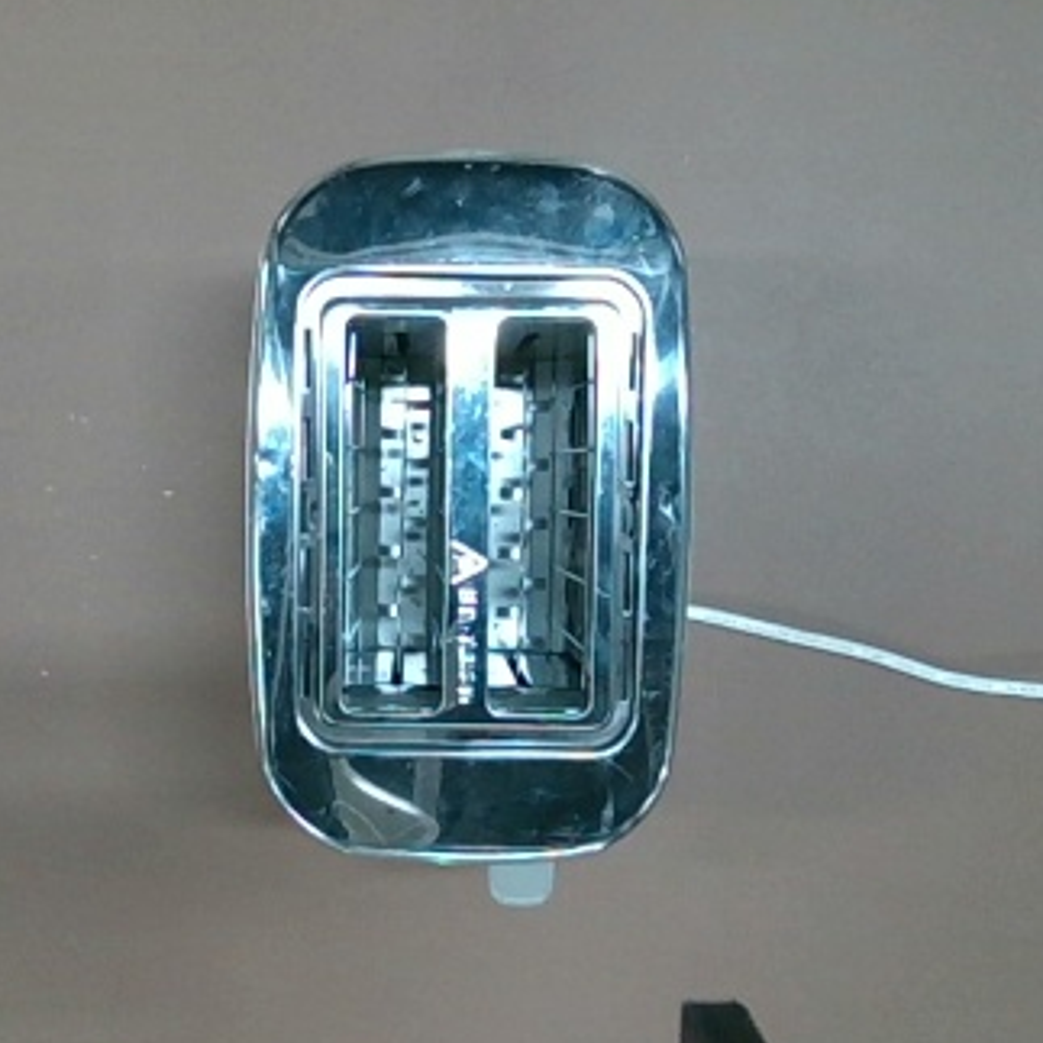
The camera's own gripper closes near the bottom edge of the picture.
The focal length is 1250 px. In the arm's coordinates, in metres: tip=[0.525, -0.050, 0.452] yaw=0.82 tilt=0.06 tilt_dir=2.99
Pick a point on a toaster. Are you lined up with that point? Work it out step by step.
Toaster: at (469, 553)
Going straight down, the gripper lands at: (386, 691)
Offset right in the image ~ 0.029 m
Offset up in the image ~ 0.049 m
Image right, in the arm's axes = (cos(yaw), sin(yaw)) = (cos(0.82), sin(0.82)) = (0.682, 0.731)
Image up, in the arm's axes = (-sin(yaw), cos(yaw)) = (-0.731, 0.682)
Move = offset right * image right + offset up * image up = 0.029 * (0.682, 0.731) + 0.049 * (-0.731, 0.682) = (-0.016, 0.055) m
Goal = tip + move = (0.525, -0.050) + (-0.016, 0.055) = (0.509, 0.005) m
Length of the move = sqrt((-0.016)**2 + 0.055**2) = 0.057 m
Lined up (within 0.02 m)? 0.057 >= 0.02, so no
